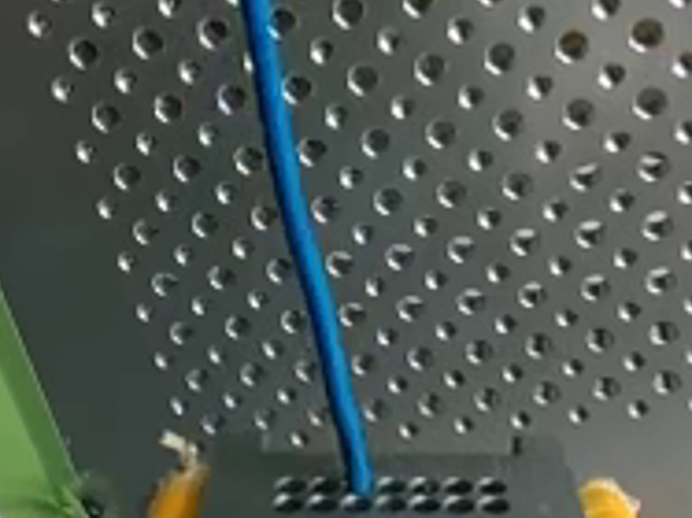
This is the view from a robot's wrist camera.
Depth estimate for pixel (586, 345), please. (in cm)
36.6 centimetres
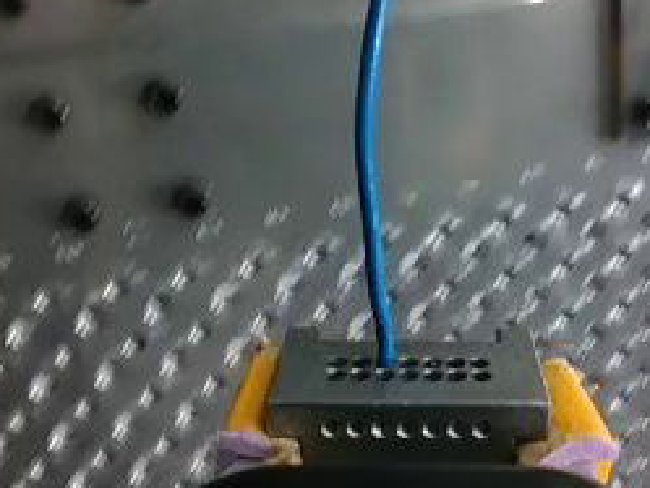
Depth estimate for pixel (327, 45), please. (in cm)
21.8 centimetres
